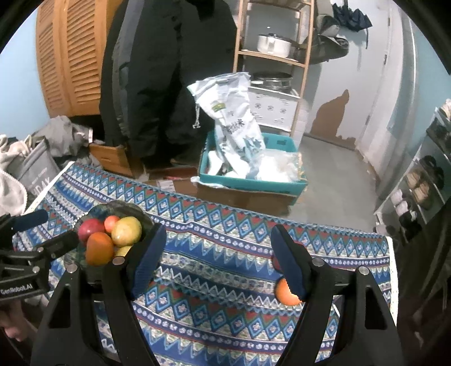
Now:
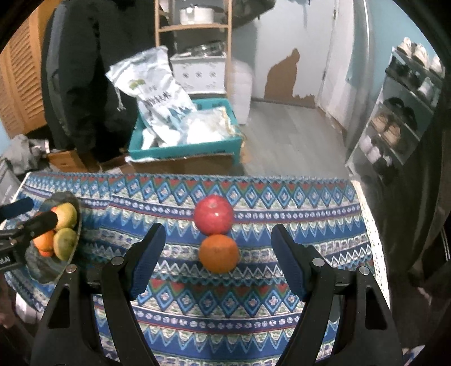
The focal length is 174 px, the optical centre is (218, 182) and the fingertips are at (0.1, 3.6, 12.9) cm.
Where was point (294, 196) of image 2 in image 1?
[346, 246]
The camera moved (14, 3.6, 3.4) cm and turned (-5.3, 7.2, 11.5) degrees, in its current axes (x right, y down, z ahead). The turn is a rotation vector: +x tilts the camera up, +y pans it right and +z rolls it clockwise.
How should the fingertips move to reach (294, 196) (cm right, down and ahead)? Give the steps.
Same point in image 1: (346, 246)
Lens distortion: too large to triangulate
Depth ≈ 34.2 cm
Right of the camera ≈ 16.1 cm
Down from the camera ≈ 2.9 cm
From the fingertips = (right, down, depth) - fingertips = (16.1, 2.9, 34.2) - (0.1, 3.6, 12.9) = (16.0, -0.7, 21.3) cm
Would closing now pinch that exact spot? no
